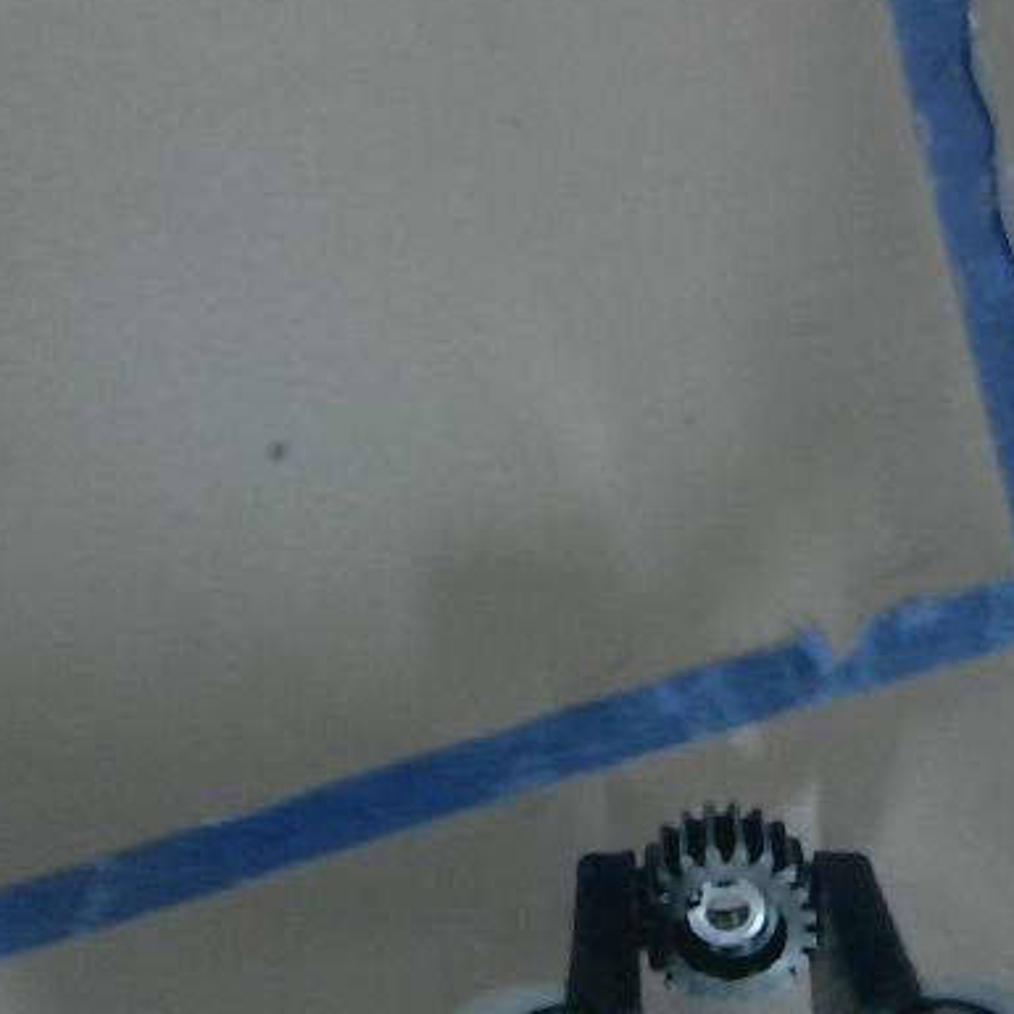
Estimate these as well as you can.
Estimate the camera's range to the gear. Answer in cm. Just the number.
14

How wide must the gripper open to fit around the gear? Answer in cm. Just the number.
2

